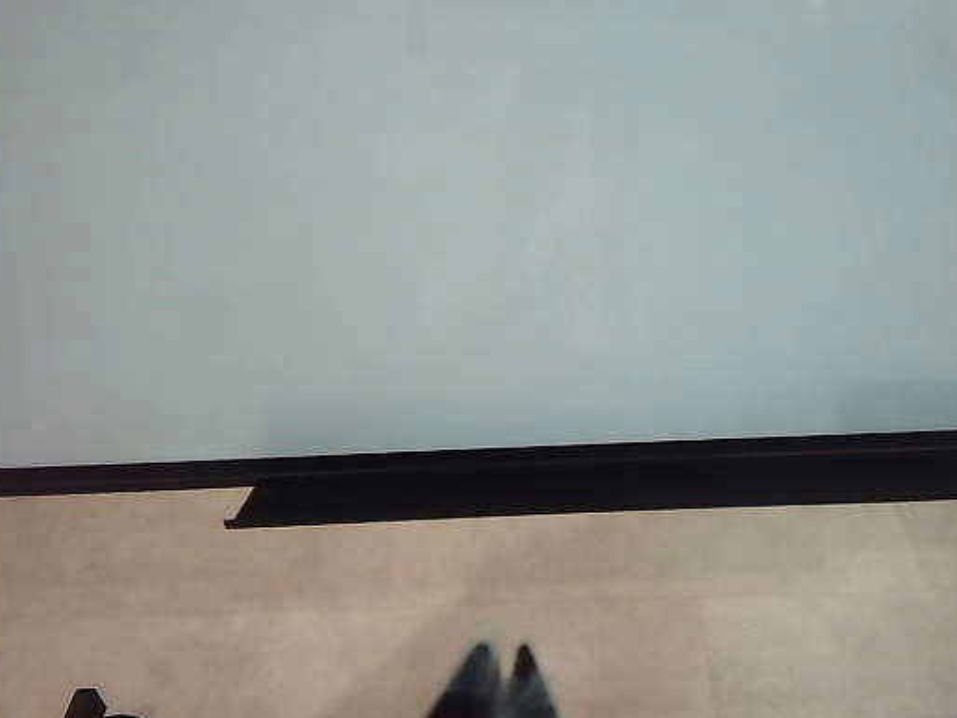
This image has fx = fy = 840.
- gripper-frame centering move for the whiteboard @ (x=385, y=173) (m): left: 0.071 and down: 0.025
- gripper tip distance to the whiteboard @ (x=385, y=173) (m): 0.274
